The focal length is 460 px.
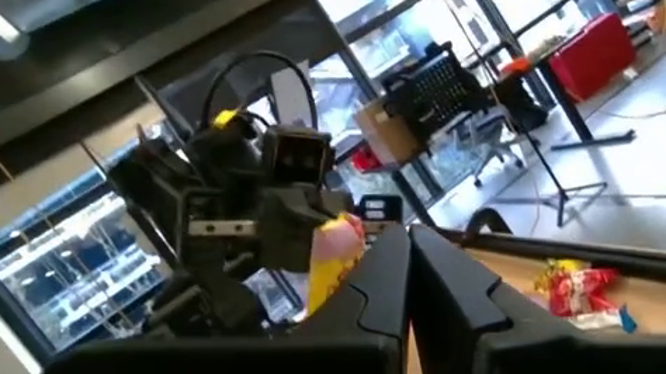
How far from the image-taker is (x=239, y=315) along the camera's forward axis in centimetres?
73.1

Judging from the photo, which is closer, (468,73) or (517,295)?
(517,295)

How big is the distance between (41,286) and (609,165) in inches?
154.68

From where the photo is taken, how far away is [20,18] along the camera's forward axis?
2783mm

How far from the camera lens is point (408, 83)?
94.57 inches

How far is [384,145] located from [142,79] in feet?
6.610

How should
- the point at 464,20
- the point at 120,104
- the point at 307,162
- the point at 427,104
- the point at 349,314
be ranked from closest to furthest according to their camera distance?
the point at 349,314 → the point at 307,162 → the point at 427,104 → the point at 120,104 → the point at 464,20

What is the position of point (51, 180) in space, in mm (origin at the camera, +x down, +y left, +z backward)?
(-49, 2001, -3396)

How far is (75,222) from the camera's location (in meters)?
3.453

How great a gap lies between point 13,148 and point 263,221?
12.073 feet

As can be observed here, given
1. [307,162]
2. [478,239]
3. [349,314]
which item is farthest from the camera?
[478,239]

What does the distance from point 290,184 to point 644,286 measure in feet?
1.122

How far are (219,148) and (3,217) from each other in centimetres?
364.4

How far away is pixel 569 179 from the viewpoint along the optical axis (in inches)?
112.54

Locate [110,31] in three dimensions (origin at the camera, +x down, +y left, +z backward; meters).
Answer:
(-1.111, 1.584, -3.317)

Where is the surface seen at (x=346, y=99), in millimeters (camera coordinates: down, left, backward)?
(-740, -119, -3819)

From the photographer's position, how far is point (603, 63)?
3658 millimetres

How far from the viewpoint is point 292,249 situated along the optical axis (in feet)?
1.077

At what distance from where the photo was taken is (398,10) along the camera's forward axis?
12.755 feet

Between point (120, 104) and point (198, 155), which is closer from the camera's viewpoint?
point (198, 155)

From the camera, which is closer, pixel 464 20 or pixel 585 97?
pixel 585 97

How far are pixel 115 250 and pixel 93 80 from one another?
124.5cm

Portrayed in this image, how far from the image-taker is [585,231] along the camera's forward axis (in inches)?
87.47
